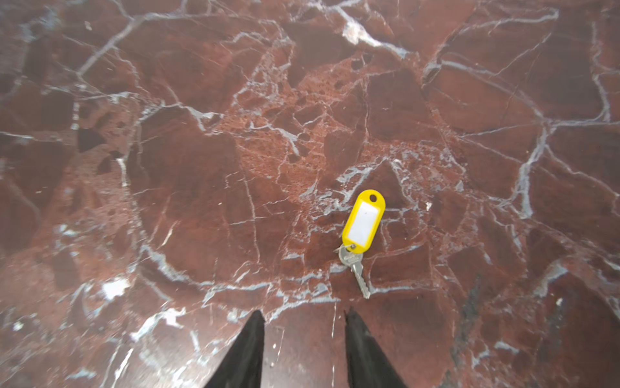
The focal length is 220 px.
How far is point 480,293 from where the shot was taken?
0.156 m

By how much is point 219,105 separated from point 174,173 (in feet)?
0.230

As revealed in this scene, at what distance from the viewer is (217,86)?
20.6cm

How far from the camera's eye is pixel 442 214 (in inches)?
6.66

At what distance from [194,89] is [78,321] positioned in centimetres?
20.2

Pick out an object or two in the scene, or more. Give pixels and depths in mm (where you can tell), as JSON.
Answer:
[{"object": "small silver key", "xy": [356, 269], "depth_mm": 162}, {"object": "white label window", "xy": [364, 219]}]

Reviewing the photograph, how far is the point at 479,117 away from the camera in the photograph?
18.5cm

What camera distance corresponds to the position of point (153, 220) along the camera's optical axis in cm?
18.1

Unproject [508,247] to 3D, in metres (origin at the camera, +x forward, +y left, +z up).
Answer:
(0.161, -0.153, -0.036)

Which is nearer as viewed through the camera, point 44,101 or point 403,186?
point 403,186

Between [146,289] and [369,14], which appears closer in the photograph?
[146,289]

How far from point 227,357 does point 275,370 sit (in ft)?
0.353

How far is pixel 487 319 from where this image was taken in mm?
152

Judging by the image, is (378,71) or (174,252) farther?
(378,71)

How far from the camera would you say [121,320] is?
0.543ft

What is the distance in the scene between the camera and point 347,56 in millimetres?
205

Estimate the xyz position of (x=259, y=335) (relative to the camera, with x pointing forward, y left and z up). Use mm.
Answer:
(81, 16, -48)

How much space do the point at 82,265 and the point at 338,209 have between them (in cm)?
21.2
